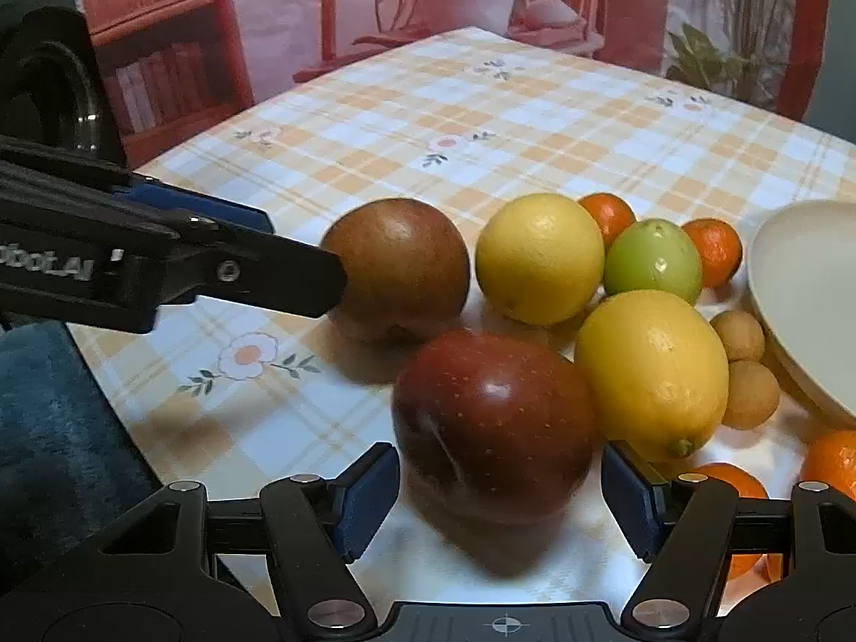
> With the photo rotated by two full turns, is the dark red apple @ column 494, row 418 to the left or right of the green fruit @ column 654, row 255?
Left.
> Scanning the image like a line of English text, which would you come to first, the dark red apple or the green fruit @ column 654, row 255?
The dark red apple.
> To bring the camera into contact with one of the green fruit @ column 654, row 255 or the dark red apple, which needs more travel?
The green fruit.
